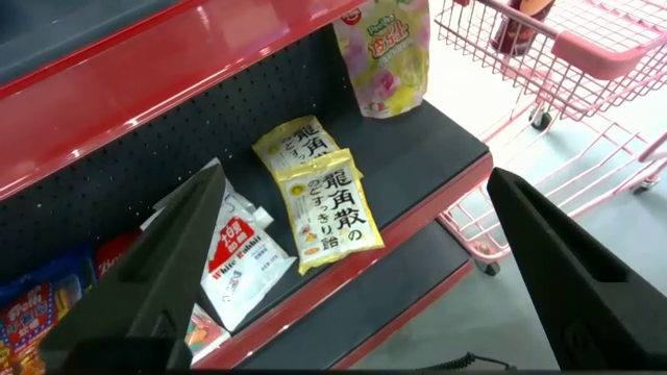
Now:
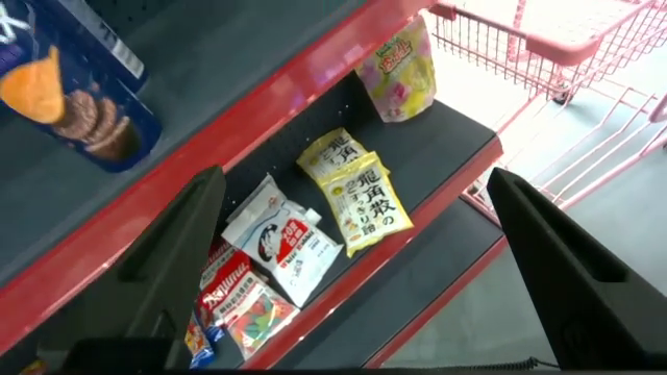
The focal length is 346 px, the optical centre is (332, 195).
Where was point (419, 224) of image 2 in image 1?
[389, 244]
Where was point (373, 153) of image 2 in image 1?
[346, 150]
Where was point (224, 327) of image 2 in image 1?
hidden
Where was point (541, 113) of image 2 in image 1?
[520, 136]
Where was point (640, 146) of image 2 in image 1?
[614, 184]
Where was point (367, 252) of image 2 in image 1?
[324, 271]
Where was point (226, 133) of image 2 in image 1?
[111, 70]
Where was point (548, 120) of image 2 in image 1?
[525, 145]
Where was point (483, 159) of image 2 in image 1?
[470, 177]
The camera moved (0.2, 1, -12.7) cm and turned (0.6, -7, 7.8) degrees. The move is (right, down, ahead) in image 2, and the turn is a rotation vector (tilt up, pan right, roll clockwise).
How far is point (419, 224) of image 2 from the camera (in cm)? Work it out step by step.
Same point in image 1: (389, 244)
Lens distortion: small
Without the rotation = (389, 244) rotated by (-0.6, 7, -7.8) degrees = (440, 238)
Disparity in x = 440 - 419 = 21 px
Pixels from centre = 440 - 332 = 108 px
Depth = (focal length * move right - pixels from centre * move ahead) / disparity = (346 * 0.2 - 108 * (-12.7)) / 21 = (69.2 - (-1371.6)) / 21 = 1440.8 / 21 = 68.6 cm
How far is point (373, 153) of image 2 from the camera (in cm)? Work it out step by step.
Same point in image 1: (346, 150)
Lens distortion: small
Without the rotation = (346, 150) rotated by (-0.6, 7, -7.8) degrees = (382, 149)
Disparity in x = 382 - 373 = 9 px, too small to triangulate
Estimated depth: about 73.0 cm
